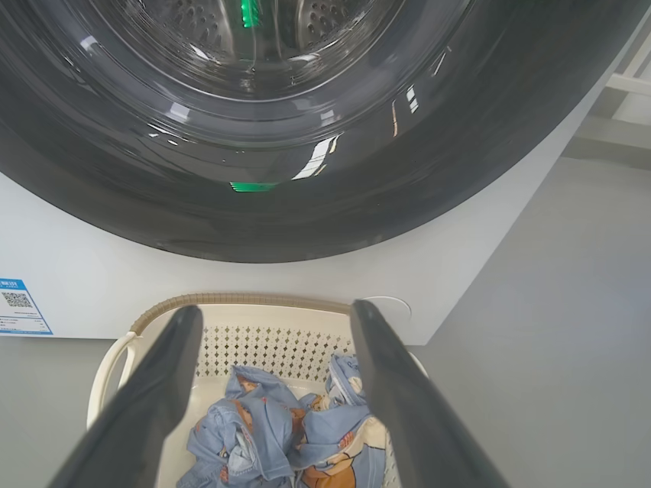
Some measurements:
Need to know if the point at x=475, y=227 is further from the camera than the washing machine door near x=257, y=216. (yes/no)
yes
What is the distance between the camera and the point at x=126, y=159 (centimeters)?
26.6
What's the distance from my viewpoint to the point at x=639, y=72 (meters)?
1.260
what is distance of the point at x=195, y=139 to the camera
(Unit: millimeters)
284
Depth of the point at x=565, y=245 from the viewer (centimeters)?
87.6
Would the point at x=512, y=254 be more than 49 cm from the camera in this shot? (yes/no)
yes
